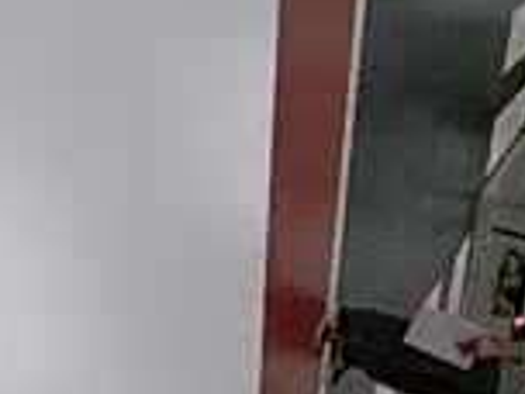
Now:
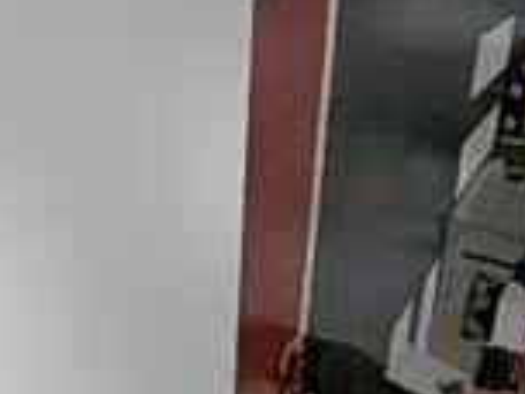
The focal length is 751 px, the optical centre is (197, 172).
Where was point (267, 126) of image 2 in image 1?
[296, 99]
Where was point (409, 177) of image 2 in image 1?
[437, 153]
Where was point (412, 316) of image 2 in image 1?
[441, 295]
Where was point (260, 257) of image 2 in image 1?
[289, 231]
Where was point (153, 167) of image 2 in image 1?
[179, 126]
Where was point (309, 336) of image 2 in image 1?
[341, 311]
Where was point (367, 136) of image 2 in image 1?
[397, 110]
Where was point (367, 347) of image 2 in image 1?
[396, 323]
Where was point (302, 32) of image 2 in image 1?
[331, 5]
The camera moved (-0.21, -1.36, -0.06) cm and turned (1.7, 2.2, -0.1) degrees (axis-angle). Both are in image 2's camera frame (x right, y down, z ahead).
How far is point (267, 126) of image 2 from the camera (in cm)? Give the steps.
Same point in image 1: (296, 99)
Lens distortion: small
With the camera's turn undone = (296, 99) rotated by (-1.7, -2.2, 0.1) degrees = (267, 122)
Shift in y = 122 - 126 = -4 px, too small to triangulate
Estimated depth ≈ 286.2 cm
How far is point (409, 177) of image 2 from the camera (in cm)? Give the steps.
Same point in image 1: (437, 153)
Lens distortion: small
With the camera's turn undone = (437, 153) rotated by (-1.7, -2.2, 0.1) degrees = (406, 176)
Shift in x = 406 - 409 = -3 px, too small to triangulate
Estimated depth ≈ 477.0 cm
